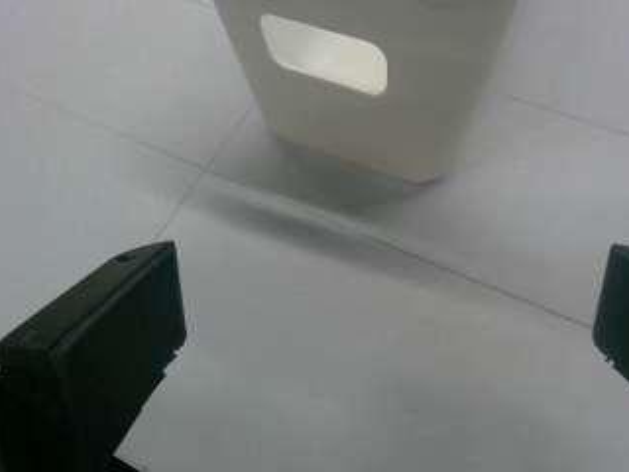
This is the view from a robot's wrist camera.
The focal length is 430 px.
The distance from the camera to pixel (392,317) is 15.7cm.
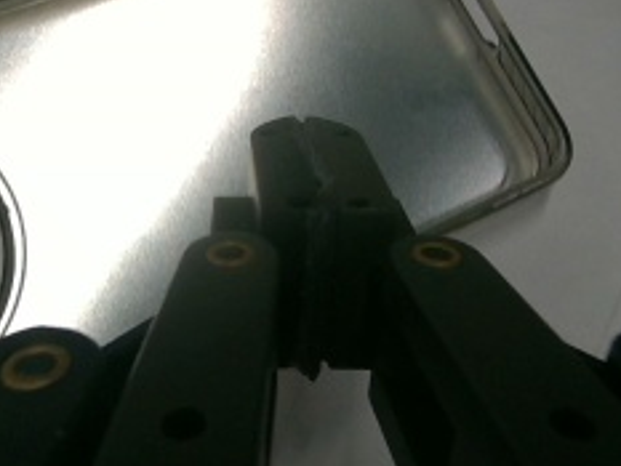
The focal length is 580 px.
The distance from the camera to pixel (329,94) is 12.0cm.
